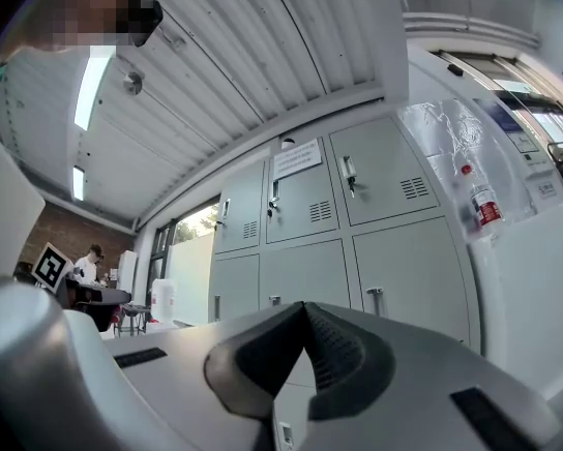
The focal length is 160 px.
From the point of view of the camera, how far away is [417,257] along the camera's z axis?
0.29m

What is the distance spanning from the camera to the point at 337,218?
448 mm

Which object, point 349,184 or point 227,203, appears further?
point 227,203

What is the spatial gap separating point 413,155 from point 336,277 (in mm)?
454

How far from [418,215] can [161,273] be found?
142.73 inches

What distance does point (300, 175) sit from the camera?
582mm

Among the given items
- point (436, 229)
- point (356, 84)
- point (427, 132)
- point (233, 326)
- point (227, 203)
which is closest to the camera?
point (233, 326)

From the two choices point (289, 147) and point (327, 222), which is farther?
point (289, 147)

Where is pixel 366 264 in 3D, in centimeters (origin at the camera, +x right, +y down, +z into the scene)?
(21.8, 10.1, 36.0)

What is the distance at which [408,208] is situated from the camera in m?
0.34

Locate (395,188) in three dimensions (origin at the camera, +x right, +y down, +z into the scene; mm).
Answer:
(328, -109, 376)

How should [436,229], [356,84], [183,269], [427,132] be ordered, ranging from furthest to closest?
[183,269] > [356,84] > [427,132] > [436,229]

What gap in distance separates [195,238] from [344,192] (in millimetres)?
2475

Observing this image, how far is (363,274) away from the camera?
1.168 ft

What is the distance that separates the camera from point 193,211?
8.828 feet

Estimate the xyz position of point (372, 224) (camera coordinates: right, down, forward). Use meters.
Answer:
(0.247, -0.002, 0.384)

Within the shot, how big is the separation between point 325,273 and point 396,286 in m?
0.19

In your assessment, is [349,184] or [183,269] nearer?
[349,184]

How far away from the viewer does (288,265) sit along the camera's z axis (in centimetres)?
48.2

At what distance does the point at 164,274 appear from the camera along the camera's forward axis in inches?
101.89

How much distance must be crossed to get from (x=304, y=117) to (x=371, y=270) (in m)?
1.52

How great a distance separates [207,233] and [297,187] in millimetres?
2055

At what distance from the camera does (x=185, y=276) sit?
220.0cm
